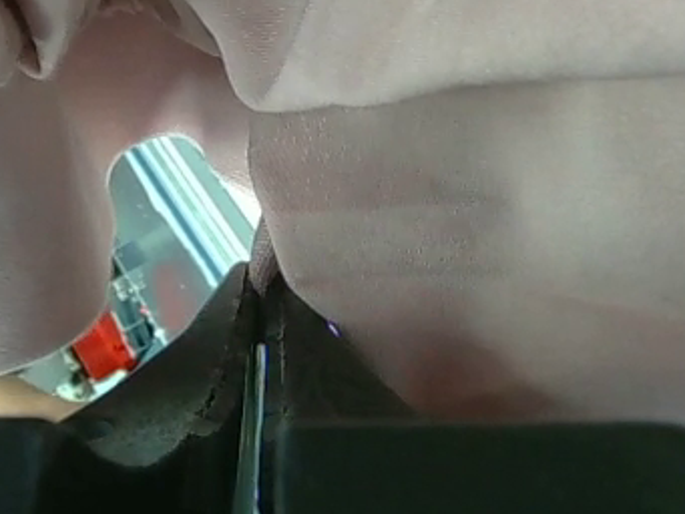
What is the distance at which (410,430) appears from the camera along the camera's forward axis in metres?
0.04

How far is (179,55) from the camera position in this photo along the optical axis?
0.16m

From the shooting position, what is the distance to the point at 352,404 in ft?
0.27

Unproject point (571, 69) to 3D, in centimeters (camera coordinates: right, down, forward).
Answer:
(2.7, -2.2, 9.4)

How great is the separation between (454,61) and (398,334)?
0.04 m

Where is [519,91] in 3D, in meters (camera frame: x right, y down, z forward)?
(0.023, -0.022, 0.105)

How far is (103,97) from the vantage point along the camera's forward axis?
15.5cm

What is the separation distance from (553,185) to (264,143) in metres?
0.05

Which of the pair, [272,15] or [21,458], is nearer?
[21,458]

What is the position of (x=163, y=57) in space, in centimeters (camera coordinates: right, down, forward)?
(-3.6, -4.0, 15.6)

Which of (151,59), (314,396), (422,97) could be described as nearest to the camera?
(314,396)

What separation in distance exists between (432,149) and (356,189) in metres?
0.01

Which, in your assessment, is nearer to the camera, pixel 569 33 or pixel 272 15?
pixel 569 33

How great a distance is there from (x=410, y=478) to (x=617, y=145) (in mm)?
73

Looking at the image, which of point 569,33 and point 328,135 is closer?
point 569,33

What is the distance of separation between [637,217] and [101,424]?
6.5 cm

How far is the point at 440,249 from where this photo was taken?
11.9 cm

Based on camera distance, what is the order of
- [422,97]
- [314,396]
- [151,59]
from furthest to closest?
1. [151,59]
2. [422,97]
3. [314,396]

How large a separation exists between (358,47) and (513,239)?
0.04 meters

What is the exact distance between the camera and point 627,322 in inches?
4.15

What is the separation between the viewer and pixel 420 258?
121 mm

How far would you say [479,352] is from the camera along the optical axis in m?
0.12

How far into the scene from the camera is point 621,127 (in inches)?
3.73
